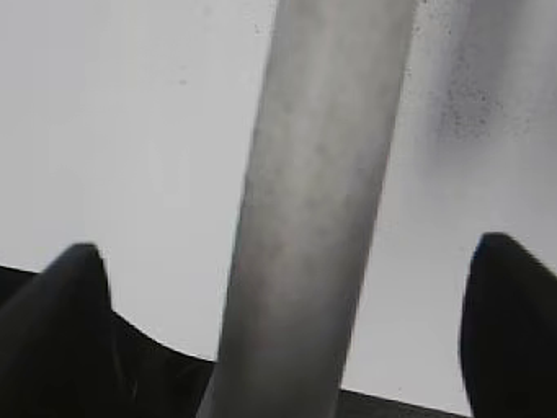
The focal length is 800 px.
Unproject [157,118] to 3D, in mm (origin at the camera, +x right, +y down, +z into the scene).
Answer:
(-40, -30, 265)

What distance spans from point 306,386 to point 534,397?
0.03 m

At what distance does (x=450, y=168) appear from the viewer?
257mm

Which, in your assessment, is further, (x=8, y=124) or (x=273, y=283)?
(x=8, y=124)

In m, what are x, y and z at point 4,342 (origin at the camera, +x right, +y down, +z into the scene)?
(-0.030, 0.014, 0.091)

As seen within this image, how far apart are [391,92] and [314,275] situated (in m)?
0.03

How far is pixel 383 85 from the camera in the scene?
0.312 ft

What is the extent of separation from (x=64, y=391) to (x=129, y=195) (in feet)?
0.61

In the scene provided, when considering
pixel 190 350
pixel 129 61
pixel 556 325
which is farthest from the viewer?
pixel 190 350

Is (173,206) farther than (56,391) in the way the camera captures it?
Yes

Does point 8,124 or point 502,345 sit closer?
point 502,345

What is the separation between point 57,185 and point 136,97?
0.05m

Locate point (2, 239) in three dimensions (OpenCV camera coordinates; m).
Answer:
(-0.102, 0.011, 0.302)

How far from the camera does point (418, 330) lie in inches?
11.53

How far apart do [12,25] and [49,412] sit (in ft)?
0.62

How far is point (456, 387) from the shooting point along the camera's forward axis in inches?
11.96

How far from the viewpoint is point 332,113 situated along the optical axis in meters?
0.09

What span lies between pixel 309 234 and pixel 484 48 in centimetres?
15.4

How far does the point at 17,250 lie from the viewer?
0.30 m

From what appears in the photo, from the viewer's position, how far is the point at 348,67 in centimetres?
9.2

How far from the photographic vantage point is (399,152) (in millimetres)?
257

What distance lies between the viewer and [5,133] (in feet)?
0.91

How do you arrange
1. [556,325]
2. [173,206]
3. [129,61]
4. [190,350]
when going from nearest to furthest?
1. [556,325]
2. [129,61]
3. [173,206]
4. [190,350]
